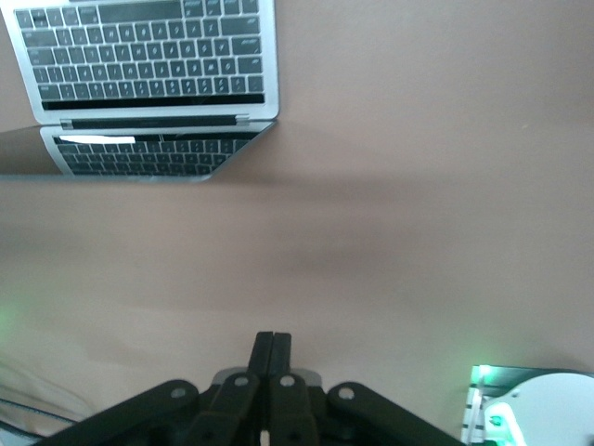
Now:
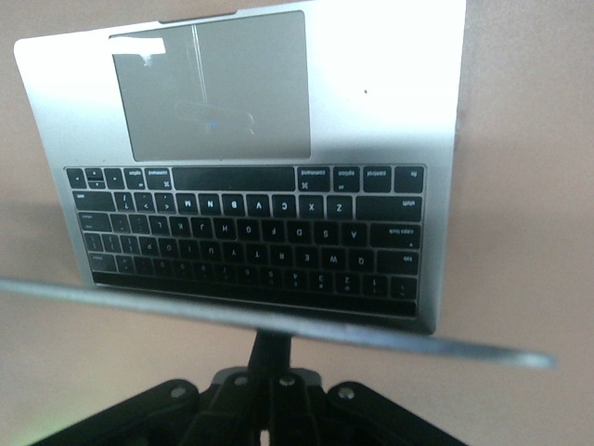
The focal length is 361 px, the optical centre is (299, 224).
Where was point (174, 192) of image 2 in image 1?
[101, 26]
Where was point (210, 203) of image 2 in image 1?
[127, 33]
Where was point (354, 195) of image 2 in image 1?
[218, 18]
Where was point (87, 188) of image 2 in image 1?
[33, 27]
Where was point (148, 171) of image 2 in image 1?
[80, 9]
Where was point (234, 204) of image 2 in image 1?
[143, 32]
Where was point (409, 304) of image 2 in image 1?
[260, 95]
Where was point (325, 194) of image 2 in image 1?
[201, 18]
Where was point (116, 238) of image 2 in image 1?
[59, 69]
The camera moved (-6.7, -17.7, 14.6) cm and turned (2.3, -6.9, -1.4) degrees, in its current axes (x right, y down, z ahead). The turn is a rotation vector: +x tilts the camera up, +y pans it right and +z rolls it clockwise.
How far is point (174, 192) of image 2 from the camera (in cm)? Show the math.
Same point in image 1: (101, 26)
Lens distortion: small
Without the rotation = (101, 26) rotated by (-2.3, 6.9, 1.4) degrees = (162, 51)
Shift in y = 51 - 192 = -141 px
Pixels from centre = 51 - 224 = -173 px
Depth = (focal length · move down - pixels from centre · move ahead) / shift = (361 · (-17.7) - (-173) · 14.6) / (-141) = (-6389.7 - (-2525.8)) / (-141) = -3863.9 / (-141) = 27.4 cm
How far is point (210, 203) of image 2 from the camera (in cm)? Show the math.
Same point in image 1: (127, 33)
Lens distortion: small
Without the rotation = (127, 33) rotated by (-2.3, 6.9, 1.4) degrees = (185, 56)
Shift in y = 56 - 203 = -147 px
Pixels from centre = 56 - 224 = -168 px
Depth = (focal length · move down - pixels from centre · move ahead) / shift = (361 · (-17.7) - (-168) · 14.6) / (-147) = (-6389.7 - (-2452.8)) / (-147) = -3936.9 / (-147) = 26.8 cm
